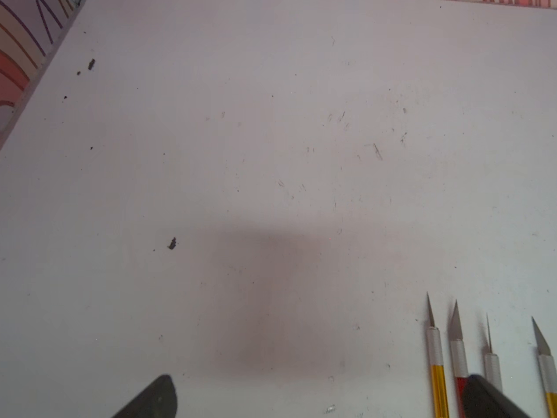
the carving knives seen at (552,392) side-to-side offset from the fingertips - Right 14.2 cm
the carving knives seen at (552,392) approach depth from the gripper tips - 5.4 cm
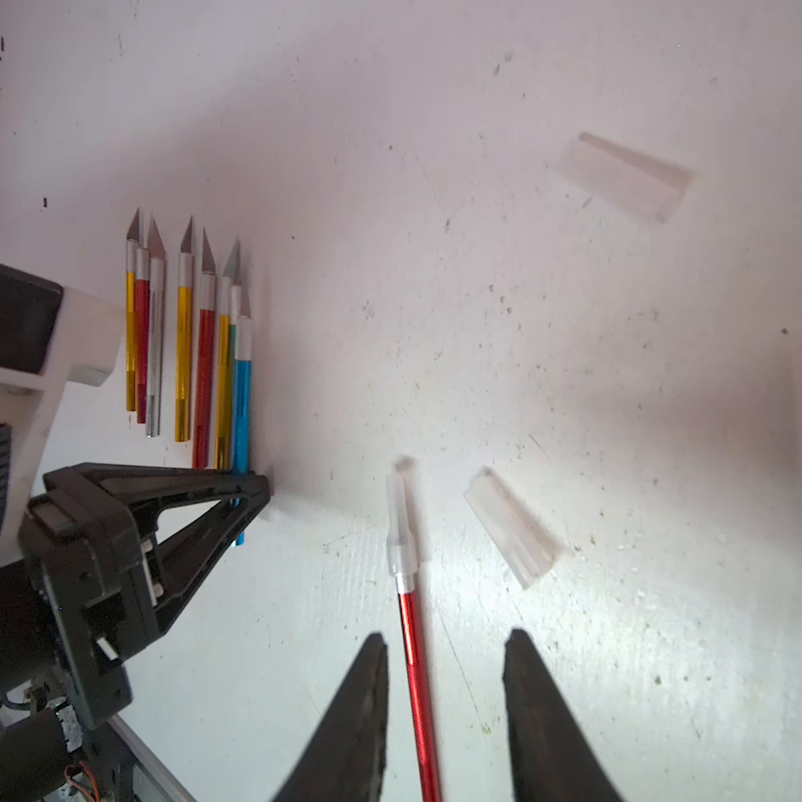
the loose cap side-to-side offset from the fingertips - Right 2.4 cm
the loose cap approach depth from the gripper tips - 7.1 cm
